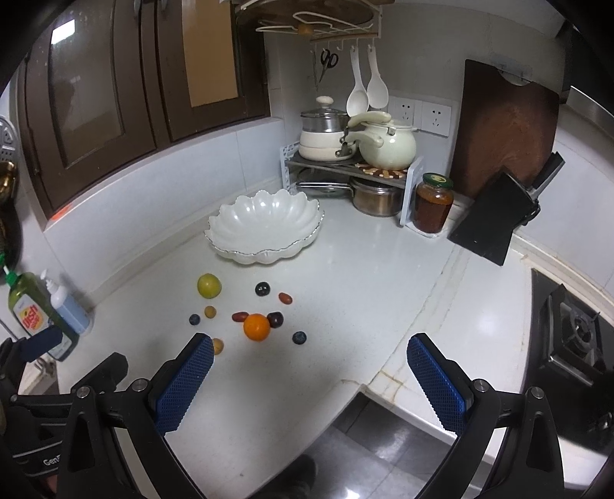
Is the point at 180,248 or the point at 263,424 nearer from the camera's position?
the point at 263,424

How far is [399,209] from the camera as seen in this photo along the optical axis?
2.068 feet

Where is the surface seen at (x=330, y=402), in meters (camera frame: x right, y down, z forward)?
(0.028, 0.193, 0.289)

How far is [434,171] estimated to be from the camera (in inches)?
23.41

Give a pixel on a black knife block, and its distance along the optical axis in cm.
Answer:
(495,219), 42.2 cm

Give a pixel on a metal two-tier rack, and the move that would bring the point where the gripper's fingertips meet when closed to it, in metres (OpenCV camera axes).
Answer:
[353, 173], offset (0.109, -0.268, 0.440)

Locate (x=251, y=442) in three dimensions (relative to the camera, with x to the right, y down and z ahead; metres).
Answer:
(-0.080, 0.242, 0.244)

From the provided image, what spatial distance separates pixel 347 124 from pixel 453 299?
0.519 m

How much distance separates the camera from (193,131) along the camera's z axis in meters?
0.527

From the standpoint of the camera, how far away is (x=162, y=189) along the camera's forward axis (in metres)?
0.489

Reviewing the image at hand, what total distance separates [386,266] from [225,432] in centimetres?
43.2

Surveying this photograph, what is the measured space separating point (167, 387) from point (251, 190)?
0.714m

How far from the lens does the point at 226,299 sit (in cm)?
44.0

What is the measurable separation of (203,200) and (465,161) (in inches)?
28.71

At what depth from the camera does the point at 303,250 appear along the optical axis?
21.19 inches

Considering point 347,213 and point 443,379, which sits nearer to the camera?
point 443,379

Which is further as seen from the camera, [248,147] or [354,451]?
[354,451]

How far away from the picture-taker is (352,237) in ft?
1.871

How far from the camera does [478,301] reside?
1.296ft
